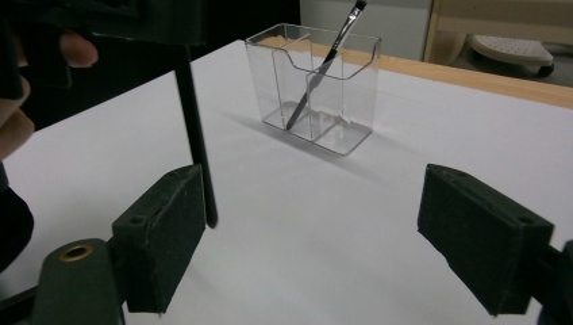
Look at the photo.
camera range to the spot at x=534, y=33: 109.6cm
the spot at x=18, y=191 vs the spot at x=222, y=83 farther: the spot at x=222, y=83
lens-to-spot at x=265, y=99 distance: 33.6cm
